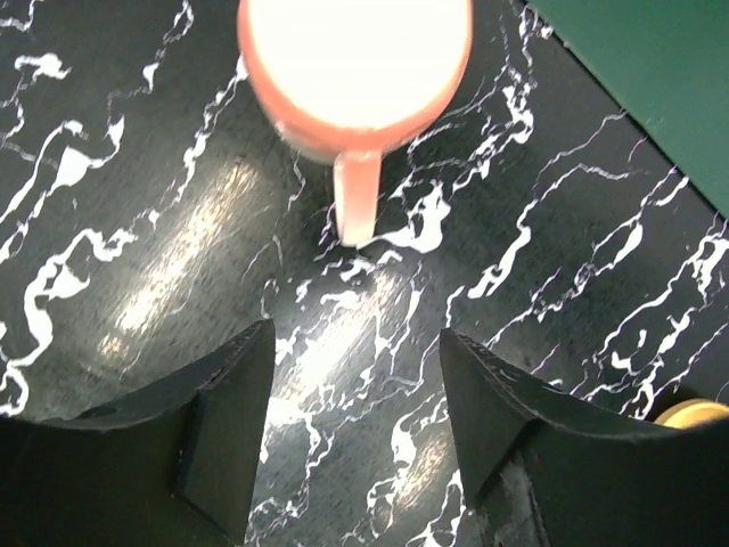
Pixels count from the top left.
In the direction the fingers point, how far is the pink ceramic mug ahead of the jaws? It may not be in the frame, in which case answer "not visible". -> 67 mm.
